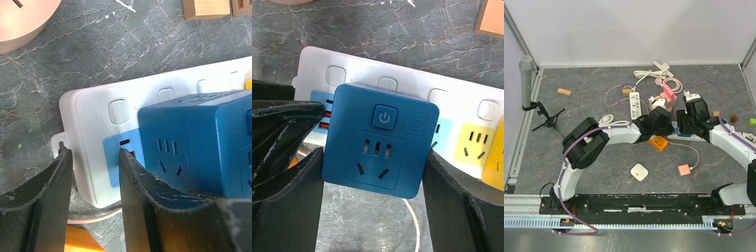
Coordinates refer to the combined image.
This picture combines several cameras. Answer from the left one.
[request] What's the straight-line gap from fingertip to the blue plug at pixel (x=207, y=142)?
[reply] 6.9 cm
